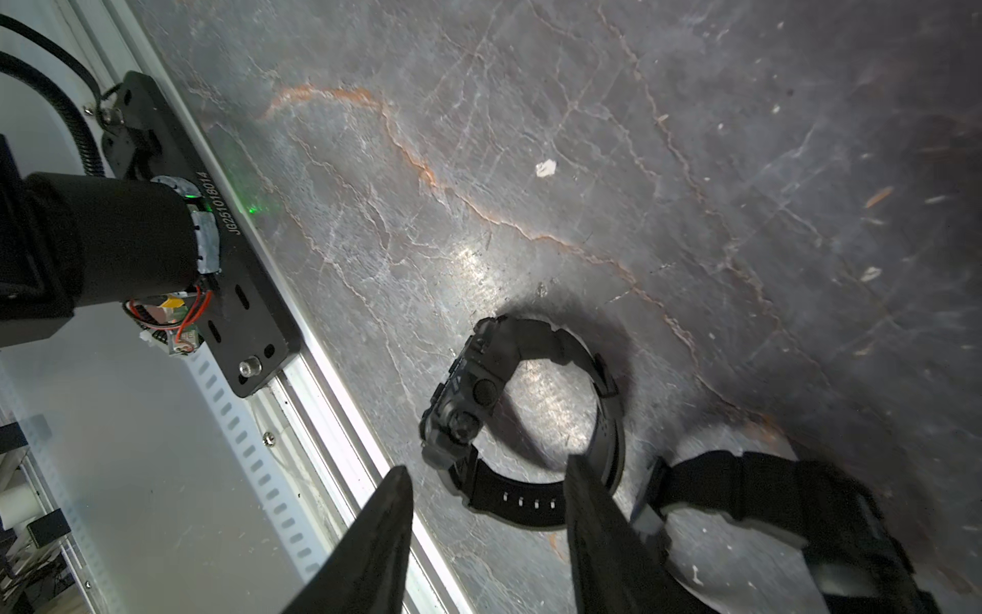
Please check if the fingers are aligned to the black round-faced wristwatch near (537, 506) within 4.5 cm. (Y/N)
N.
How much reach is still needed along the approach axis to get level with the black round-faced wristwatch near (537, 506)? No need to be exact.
Approximately 3 cm.
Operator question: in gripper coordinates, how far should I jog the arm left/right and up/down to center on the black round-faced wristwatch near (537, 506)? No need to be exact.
2 cm to the right, 6 cm down.
